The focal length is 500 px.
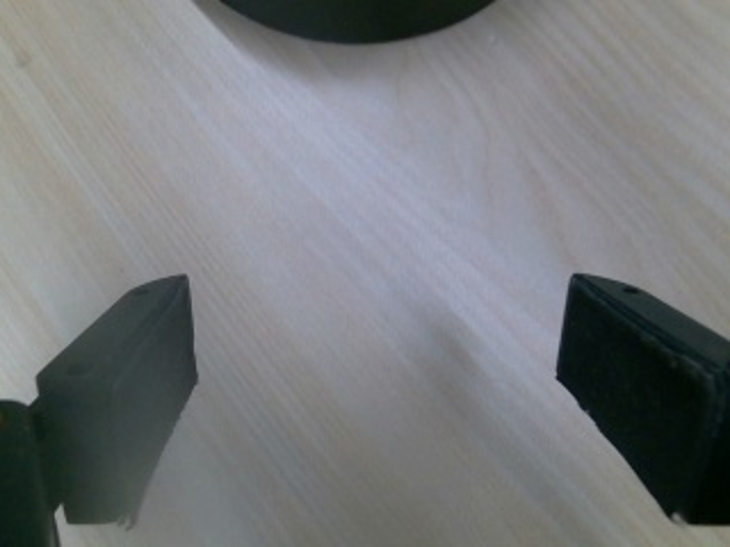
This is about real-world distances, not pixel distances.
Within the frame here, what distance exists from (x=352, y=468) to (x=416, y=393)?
0.030 m

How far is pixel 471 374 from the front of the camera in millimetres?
153

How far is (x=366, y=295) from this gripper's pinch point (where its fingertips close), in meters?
0.043

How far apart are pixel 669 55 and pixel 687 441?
0.147m

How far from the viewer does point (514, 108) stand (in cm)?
16.4

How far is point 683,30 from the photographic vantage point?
170mm

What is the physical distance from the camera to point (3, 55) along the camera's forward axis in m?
0.164

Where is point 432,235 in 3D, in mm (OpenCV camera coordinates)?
(21, -12, 158)

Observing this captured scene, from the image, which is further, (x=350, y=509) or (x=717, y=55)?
(x=717, y=55)

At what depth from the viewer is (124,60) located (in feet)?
0.539

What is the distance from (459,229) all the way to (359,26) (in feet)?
0.242

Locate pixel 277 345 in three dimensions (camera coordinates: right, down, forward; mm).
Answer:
(-27, 22, 153)

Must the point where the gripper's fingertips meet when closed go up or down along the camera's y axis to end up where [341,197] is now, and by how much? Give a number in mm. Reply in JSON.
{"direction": "up", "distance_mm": 31}

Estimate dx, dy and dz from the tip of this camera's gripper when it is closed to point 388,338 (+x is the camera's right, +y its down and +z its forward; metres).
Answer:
(0.006, 0.014, 0.041)

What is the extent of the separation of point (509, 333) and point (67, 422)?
124 millimetres

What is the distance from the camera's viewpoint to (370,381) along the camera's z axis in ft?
0.500

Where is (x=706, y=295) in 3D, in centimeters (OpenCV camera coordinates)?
(10.4, 0.7, 15.7)

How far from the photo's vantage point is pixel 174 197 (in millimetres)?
158

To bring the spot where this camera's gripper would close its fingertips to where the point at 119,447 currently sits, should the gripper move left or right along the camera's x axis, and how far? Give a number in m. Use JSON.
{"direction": "left", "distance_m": 0.035}

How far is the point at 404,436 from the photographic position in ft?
0.494

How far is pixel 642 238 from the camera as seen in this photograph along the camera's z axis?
15.9 cm

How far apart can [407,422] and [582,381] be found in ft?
0.226

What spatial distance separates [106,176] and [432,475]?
141mm
